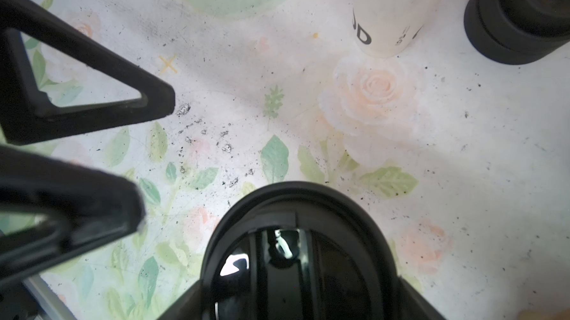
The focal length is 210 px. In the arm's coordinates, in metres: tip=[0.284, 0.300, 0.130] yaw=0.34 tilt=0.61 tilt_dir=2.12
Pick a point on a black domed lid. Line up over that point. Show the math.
Black domed lid: pixel (298, 269)
Spot straight below the gripper: (301, 287)
Offset right in the picture ≈ 0.001 m
Offset up in the picture ≈ 0.011 m
Picture right, in the arm's axes = (cos(yaw), sin(yaw)) = (cos(0.34), sin(0.34)) = (0.943, 0.333)
Picture up, in the arm's axes = (-sin(yaw), cos(yaw)) = (-0.333, 0.943)
Move = offset right × picture right + offset up × picture up = 0.001 × (0.943, 0.333) + 0.011 × (-0.333, 0.943) = (-0.003, 0.011) m
Goal = tip + move = (0.284, 0.300) + (-0.003, 0.011) = (0.281, 0.311) m
Distance to move = √((-0.003)² + 0.011²) = 0.011 m
Lined up before the move (within 0.02 m)? 0.011 < 0.02, so yes
